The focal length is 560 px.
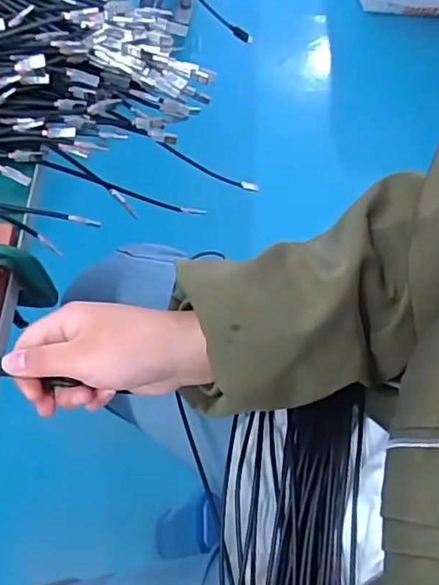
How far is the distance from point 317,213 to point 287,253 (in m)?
1.50

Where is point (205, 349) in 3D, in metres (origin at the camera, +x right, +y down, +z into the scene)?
(-0.008, 0.035, 0.340)

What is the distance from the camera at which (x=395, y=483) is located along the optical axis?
270mm

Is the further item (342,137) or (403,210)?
(342,137)

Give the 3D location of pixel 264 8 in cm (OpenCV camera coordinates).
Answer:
(16.0, -101.2, 197.8)

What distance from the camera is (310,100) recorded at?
5.511 feet

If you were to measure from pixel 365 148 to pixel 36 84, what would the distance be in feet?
4.95

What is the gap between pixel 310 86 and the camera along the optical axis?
65.23 inches

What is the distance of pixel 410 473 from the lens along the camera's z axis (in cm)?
26.2

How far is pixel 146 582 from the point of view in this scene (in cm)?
48.9

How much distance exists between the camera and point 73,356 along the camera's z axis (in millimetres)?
333

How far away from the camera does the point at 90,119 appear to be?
1.436 ft

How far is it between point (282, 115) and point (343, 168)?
266mm

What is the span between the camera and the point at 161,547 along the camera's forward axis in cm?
97.1

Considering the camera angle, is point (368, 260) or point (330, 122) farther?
point (330, 122)

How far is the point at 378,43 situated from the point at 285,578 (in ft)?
5.24

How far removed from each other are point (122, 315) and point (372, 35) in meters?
1.56

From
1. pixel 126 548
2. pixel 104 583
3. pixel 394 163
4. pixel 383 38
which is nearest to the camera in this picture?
pixel 104 583

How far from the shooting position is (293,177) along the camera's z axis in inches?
69.39

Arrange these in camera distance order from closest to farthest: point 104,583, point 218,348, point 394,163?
1. point 218,348
2. point 104,583
3. point 394,163

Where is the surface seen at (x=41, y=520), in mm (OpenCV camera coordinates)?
(-303, 388, 949)

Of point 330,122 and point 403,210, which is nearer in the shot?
point 403,210

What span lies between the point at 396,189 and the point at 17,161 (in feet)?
0.93
